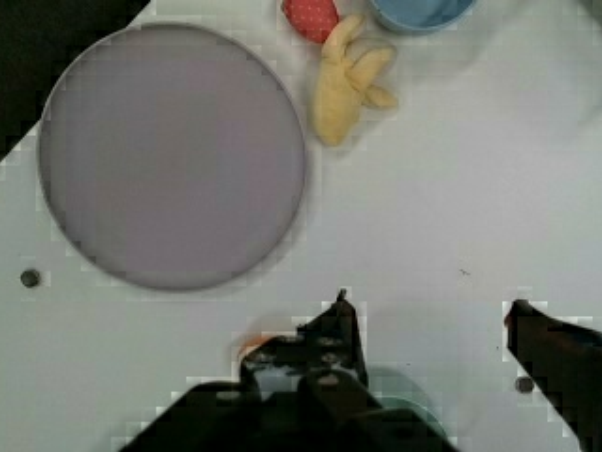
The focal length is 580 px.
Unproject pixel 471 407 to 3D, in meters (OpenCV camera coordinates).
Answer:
(0.159, 0.170, 0.541)

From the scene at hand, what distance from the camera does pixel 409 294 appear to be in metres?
0.549

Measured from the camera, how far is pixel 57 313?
554mm

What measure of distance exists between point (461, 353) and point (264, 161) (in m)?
0.259

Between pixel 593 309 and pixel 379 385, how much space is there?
0.216 metres

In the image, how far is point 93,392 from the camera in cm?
54.9

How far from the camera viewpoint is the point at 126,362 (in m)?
0.550

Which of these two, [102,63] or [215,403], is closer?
[215,403]

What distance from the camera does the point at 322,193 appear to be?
55.5cm

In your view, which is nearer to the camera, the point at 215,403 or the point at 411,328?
the point at 215,403

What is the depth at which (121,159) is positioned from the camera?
1.782 feet

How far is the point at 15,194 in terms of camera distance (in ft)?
1.832

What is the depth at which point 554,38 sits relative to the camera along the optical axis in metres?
0.560

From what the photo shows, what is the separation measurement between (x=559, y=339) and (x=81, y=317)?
1.604 feet

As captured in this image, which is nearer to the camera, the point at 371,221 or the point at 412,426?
the point at 412,426

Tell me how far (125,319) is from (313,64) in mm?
300

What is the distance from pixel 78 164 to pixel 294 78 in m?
0.217

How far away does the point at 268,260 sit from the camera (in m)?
0.552

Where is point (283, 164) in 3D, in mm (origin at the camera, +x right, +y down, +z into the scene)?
(-17, -57, 539)

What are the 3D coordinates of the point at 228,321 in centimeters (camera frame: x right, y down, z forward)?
(-6.8, 8.9, 54.9)

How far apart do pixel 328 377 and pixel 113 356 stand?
48.3 centimetres
